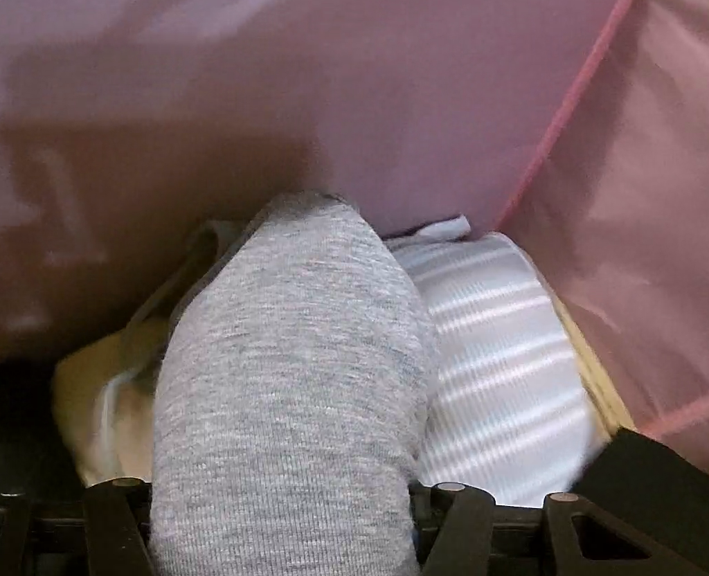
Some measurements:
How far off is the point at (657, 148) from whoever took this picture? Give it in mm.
135 mm

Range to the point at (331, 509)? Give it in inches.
3.2 in

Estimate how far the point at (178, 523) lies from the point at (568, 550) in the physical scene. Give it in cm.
6.6 cm

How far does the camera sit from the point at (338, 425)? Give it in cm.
9.5 cm

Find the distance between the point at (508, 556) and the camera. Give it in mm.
82 mm

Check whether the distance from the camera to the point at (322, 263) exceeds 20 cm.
no

